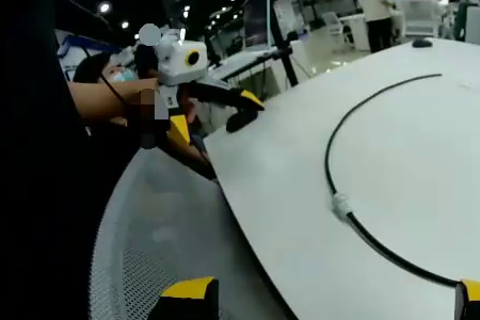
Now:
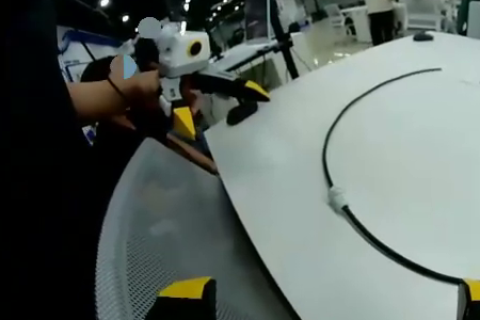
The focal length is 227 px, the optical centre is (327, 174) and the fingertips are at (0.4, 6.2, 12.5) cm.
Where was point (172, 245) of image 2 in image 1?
[170, 253]
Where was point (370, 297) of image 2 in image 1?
[374, 302]
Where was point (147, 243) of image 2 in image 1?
[145, 251]
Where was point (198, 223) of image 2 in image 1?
[197, 231]
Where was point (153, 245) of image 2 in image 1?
[150, 253]
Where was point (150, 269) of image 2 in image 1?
[148, 277]
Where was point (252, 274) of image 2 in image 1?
[252, 282]
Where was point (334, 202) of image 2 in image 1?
[338, 209]
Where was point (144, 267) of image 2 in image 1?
[142, 276]
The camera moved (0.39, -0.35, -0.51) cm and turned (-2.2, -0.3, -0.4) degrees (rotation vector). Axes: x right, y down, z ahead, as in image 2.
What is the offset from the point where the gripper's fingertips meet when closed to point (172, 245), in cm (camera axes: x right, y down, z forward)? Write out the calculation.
Match in image 1: (170, 253)
Lens distortion: too large to triangulate
Estimated depth ≈ 21.3 cm
Right of the camera ≈ -18.5 cm
Down from the camera ≈ 8.4 cm
From the fingertips = (right, down, depth) - fingertips = (-18.5, 8.4, 21.3) - (0.4, 6.2, 12.5) = (-18.9, 2.2, 8.8) cm
Between the fingers? no
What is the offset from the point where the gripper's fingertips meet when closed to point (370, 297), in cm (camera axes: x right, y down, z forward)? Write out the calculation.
Match in image 1: (374, 302)
Lens distortion: too large to triangulate
Estimated depth ≈ 19.5 cm
Right of the camera ≈ 4.2 cm
Down from the camera ≈ 11.9 cm
From the fingertips = (right, down, depth) - fingertips = (4.2, 11.9, 19.5) - (0.4, 6.2, 12.5) = (3.8, 5.7, 7.0) cm
Between the fingers? no
